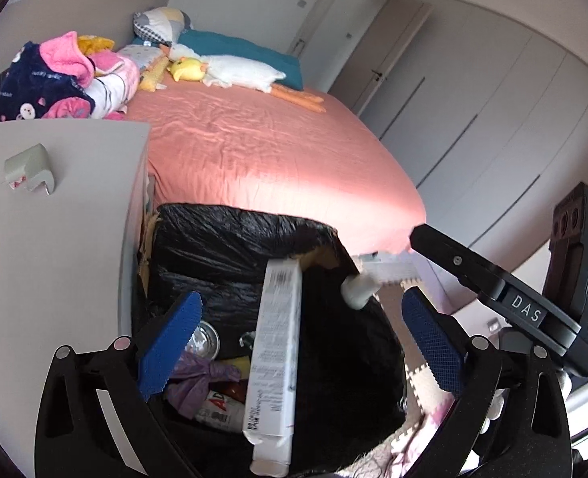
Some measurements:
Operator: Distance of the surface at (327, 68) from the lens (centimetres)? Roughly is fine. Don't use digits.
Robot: three hundred fifty centimetres
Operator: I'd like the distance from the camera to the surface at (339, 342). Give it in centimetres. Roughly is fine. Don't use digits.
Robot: forty-two centimetres
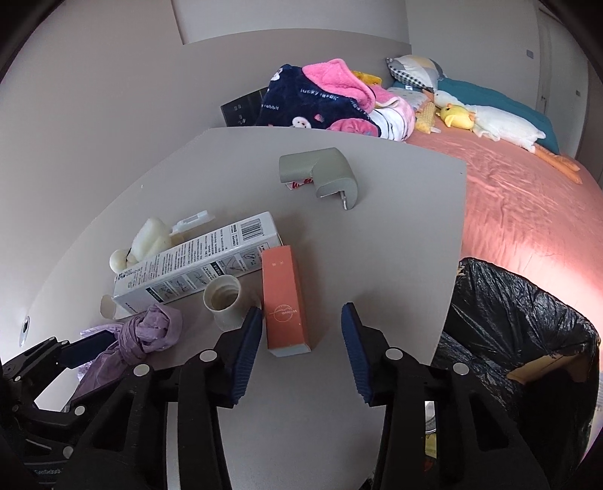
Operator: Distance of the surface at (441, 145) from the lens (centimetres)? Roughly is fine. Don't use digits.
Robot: seventy-nine centimetres
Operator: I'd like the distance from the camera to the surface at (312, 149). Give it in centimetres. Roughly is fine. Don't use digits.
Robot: twenty-seven centimetres
